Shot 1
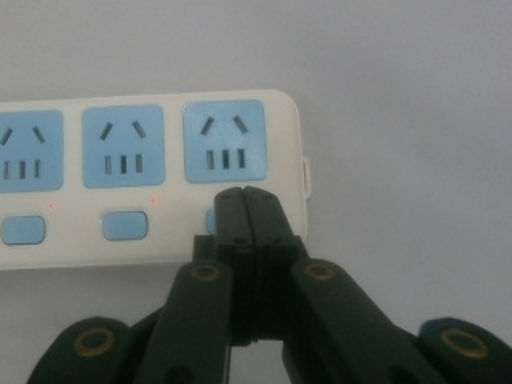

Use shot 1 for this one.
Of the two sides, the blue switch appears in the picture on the left.
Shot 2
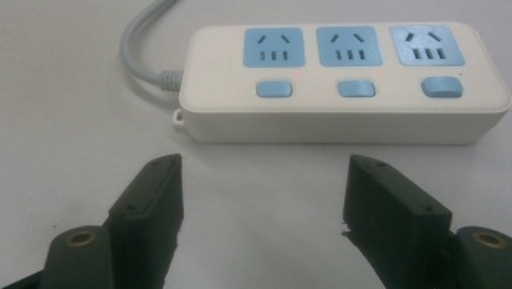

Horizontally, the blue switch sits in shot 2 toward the right.
